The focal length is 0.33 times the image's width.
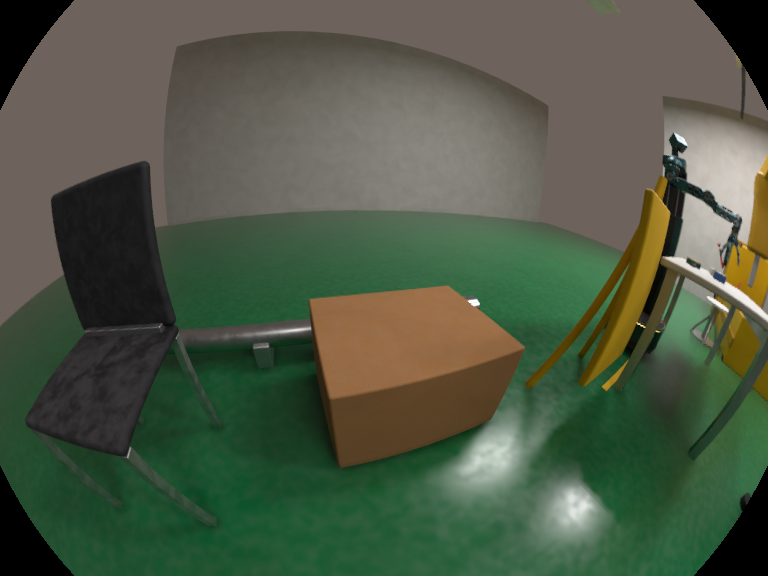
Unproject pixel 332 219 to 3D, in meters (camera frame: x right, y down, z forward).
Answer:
(-1.003, -1.333, 4.774)

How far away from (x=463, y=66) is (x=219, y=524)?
9043mm

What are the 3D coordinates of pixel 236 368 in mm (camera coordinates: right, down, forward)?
(-708, 386, 1041)

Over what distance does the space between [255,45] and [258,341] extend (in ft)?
22.535

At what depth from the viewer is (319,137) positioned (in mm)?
5110

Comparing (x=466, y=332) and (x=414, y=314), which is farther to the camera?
(x=414, y=314)

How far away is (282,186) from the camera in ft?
17.455

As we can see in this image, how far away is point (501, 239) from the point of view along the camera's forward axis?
4.224m

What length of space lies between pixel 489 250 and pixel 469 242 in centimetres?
41.7

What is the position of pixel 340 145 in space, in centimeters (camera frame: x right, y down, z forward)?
(-103.4, -338.8, 535.4)

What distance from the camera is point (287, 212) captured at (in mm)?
5620

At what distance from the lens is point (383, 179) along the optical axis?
6.060 metres

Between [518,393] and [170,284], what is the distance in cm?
276.3

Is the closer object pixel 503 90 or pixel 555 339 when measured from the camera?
pixel 555 339

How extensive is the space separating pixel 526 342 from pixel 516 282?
3.583 ft

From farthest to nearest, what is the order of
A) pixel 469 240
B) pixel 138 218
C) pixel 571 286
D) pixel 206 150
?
pixel 206 150
pixel 469 240
pixel 571 286
pixel 138 218

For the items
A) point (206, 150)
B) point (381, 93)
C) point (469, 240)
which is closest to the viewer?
point (469, 240)

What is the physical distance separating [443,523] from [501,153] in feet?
28.819

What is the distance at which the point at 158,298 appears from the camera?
497mm

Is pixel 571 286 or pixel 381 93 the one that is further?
pixel 381 93

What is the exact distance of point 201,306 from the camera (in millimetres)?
1509

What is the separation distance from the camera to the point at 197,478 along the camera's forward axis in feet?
1.682

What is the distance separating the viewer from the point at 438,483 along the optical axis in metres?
0.638
